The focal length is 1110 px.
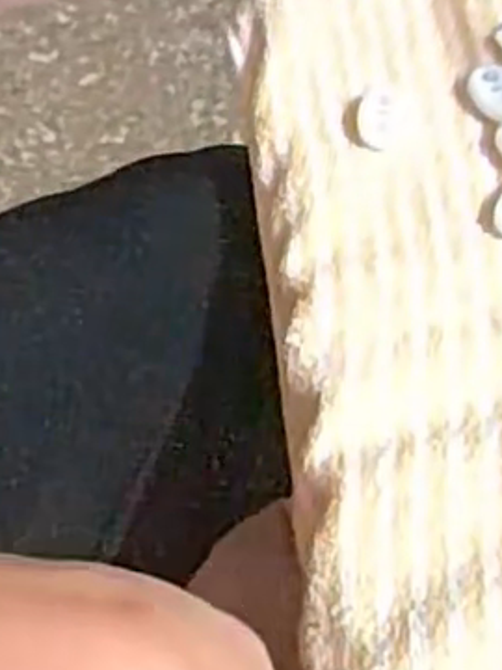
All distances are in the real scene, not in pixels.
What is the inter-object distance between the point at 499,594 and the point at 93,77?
0.819 m

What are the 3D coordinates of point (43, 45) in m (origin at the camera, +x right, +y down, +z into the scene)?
(-0.192, -0.269, 1.013)

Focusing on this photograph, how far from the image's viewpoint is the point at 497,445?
289 millimetres

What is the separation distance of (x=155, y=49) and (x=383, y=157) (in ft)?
2.336

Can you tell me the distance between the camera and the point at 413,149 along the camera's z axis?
33.5 cm

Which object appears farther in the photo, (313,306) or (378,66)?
(378,66)

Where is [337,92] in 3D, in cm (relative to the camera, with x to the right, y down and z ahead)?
(2.8, -7.8, 35.2)

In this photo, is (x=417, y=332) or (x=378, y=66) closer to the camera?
(x=417, y=332)

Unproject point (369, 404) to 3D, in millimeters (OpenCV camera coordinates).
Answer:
(32, 18, 300)

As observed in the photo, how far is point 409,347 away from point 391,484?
4.1cm

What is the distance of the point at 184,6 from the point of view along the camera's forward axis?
102.4 cm

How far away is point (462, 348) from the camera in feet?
1.006

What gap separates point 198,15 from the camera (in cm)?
101.8

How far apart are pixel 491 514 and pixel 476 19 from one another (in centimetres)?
17.1

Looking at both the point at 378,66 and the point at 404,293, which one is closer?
the point at 404,293

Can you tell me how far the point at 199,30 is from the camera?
39.66 inches

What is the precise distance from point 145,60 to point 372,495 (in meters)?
0.787

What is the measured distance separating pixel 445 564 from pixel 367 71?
16.1cm

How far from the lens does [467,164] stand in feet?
1.103

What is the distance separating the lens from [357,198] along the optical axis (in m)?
0.332

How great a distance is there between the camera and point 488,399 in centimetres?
30.0
